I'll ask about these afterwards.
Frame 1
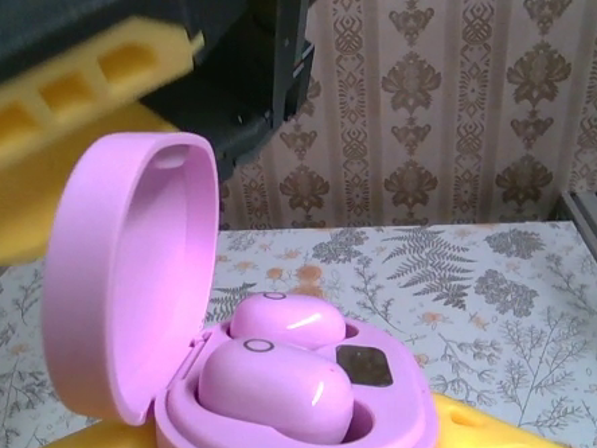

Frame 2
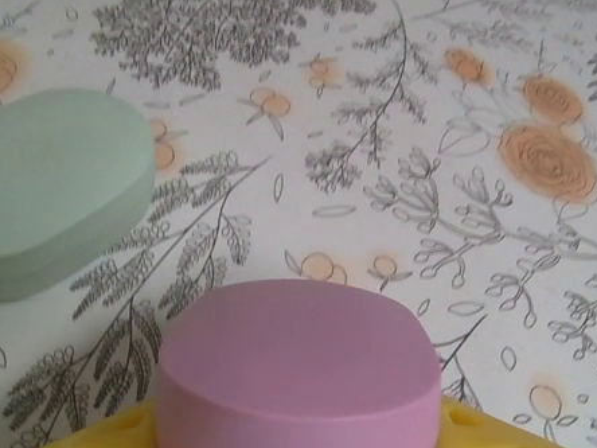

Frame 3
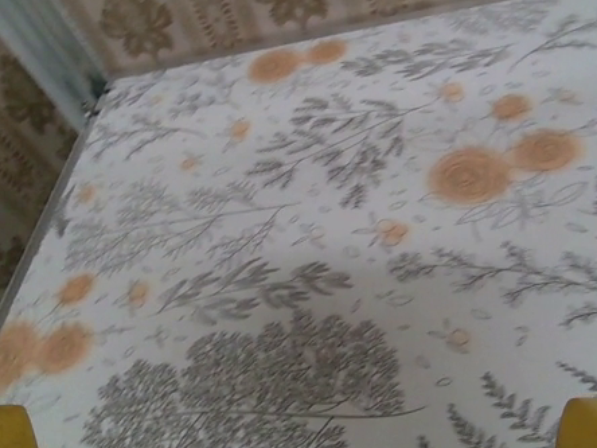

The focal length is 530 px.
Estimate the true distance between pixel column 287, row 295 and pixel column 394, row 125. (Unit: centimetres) 12.7 cm
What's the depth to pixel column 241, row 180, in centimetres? 33.0 cm
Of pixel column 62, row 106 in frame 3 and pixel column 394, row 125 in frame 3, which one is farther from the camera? pixel column 62, row 106 in frame 3
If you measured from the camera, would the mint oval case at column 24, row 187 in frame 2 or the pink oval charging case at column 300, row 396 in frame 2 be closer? the pink oval charging case
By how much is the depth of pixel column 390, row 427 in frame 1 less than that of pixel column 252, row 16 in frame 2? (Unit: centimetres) 15.1 cm
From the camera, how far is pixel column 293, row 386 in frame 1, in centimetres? 6.3 cm
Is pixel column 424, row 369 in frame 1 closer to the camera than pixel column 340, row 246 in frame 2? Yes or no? no
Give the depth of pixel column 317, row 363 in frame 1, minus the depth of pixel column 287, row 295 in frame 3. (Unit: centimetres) -20.3 cm
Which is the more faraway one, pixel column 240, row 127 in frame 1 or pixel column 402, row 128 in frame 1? pixel column 402, row 128 in frame 1
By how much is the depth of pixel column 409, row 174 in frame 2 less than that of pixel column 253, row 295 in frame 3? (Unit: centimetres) 9.7 cm
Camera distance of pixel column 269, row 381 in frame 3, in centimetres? 24.2 cm
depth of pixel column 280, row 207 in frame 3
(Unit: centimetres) 30.7 cm
